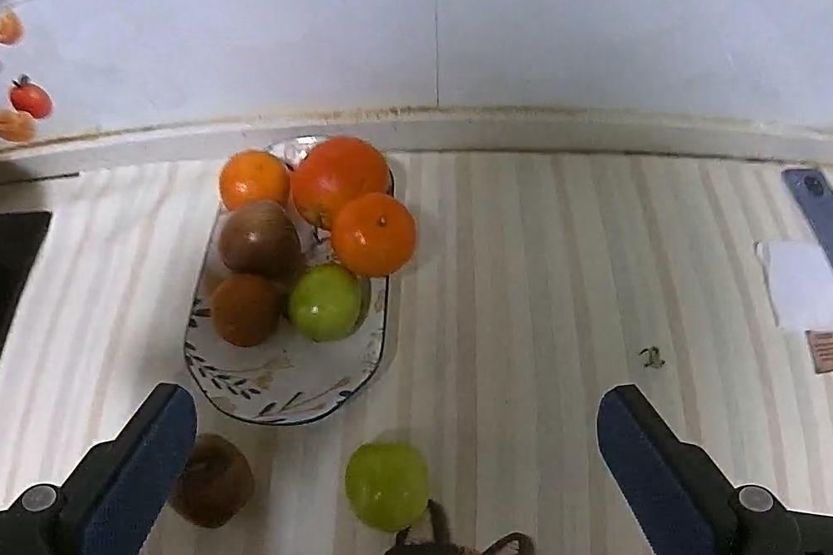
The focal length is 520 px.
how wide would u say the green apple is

5.6 centimeters.

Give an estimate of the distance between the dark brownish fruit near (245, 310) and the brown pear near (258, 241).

5.4 centimeters.

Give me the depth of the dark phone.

41.2 centimeters.

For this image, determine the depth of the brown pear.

38.0 centimeters.

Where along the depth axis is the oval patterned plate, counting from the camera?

36.9 centimeters.

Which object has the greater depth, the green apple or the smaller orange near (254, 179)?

The smaller orange.

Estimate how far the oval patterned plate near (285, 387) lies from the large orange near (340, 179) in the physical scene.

16.5 centimeters.

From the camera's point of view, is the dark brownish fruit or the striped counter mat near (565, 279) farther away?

The striped counter mat.

